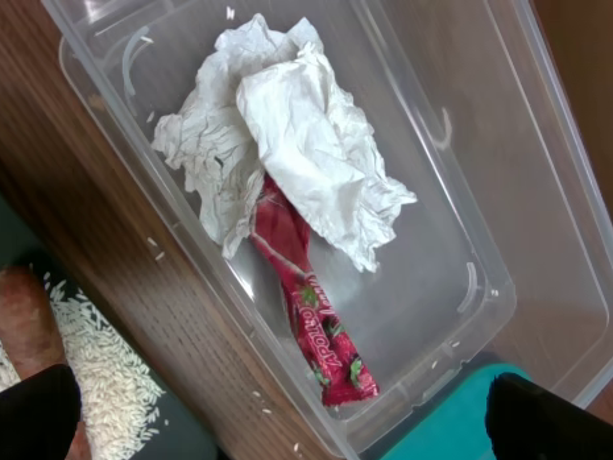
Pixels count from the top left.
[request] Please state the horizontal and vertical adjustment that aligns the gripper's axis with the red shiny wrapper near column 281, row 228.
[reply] 0.3 cm to the left and 3.0 cm down.
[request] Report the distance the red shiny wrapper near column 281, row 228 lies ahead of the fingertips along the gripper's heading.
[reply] 15.1 cm.
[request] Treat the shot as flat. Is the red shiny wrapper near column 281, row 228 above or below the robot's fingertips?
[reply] Above.
